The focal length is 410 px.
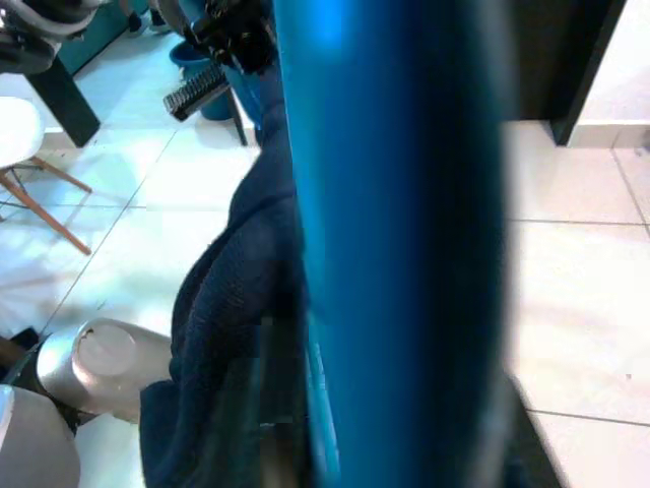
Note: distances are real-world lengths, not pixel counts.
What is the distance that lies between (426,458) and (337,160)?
0.207 feet

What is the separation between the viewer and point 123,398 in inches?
13.96

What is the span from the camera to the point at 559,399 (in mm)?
870

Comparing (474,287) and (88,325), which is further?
(88,325)

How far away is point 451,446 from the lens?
0.082 metres

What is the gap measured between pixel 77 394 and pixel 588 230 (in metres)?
1.201

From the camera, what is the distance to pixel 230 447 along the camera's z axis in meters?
0.067

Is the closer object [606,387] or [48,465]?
[48,465]

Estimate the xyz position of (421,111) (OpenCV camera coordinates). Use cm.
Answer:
(1.7, -2.3, 7.4)

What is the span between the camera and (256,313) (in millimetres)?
101

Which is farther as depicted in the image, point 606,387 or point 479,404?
point 606,387

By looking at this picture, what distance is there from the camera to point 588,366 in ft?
2.946

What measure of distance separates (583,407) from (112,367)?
0.910 metres

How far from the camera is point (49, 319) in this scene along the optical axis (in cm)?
119.6

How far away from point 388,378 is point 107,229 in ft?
5.063

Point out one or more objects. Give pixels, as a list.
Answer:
- hanger (397, 244)

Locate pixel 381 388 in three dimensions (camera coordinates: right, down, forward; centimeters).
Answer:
(1.2, 3.2, 8.7)

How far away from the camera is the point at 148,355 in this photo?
1.242ft
